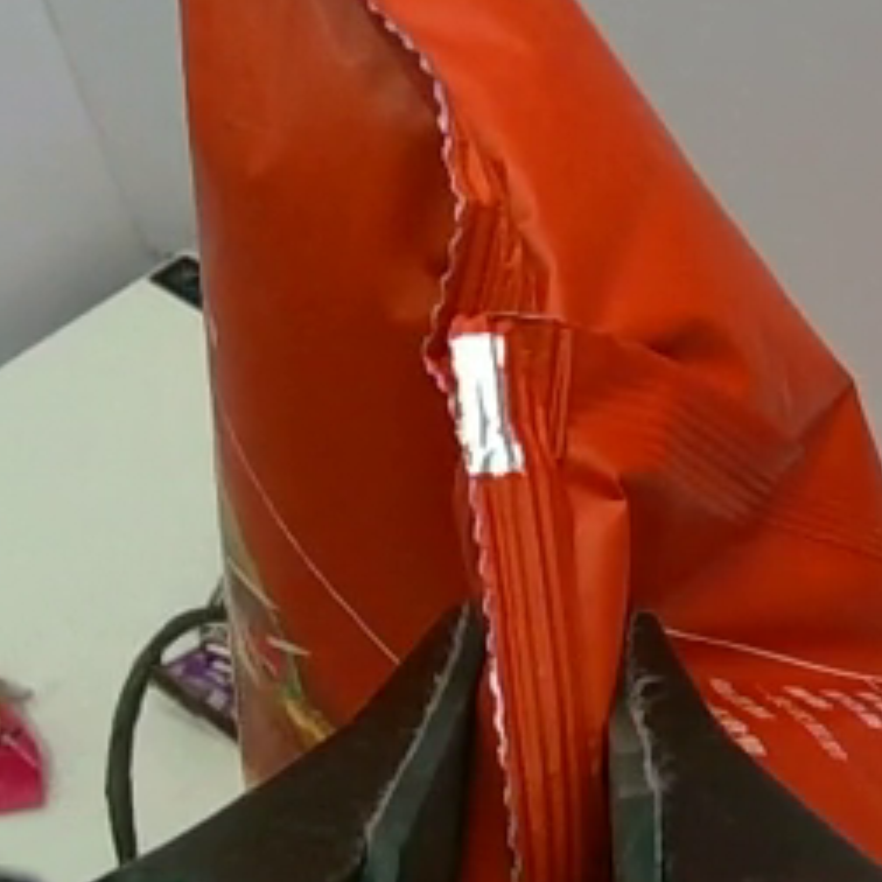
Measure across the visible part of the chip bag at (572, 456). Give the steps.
True size ≈ 7.8 cm
Endpoints: (228, 591), (831, 356)
Apparent size = √((831 - 228)² + (591 - 356)²) = 647 px
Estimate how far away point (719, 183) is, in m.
0.588
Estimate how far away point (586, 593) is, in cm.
11.6
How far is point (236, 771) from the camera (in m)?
0.656
